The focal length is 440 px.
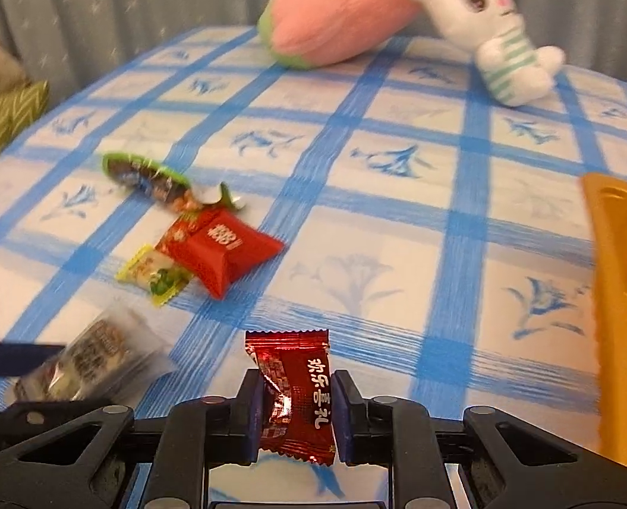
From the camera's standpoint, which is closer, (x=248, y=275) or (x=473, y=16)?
(x=248, y=275)

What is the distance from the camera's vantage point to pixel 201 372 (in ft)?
0.692

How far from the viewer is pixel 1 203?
1.086 feet

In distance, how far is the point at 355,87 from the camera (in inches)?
17.66

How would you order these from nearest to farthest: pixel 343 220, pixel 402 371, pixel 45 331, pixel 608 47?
pixel 402 371 → pixel 45 331 → pixel 343 220 → pixel 608 47

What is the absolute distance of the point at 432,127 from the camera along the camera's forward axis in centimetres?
37.7

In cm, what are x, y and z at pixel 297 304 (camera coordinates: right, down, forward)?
(-0.9, 2.7, 24.1)

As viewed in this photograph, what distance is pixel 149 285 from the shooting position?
9.59 inches

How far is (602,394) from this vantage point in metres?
0.182

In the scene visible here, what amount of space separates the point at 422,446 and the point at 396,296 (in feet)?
0.560

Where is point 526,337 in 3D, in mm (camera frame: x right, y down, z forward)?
(115, 43, 218)

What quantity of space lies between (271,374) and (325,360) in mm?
17

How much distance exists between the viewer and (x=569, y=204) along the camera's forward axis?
295 millimetres

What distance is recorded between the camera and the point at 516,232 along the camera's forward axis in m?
0.276

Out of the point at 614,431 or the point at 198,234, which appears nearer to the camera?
the point at 614,431

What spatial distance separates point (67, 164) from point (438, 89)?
15.11 inches

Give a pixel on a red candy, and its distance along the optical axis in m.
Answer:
(295,398), 0.132 m

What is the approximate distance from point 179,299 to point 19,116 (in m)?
0.818
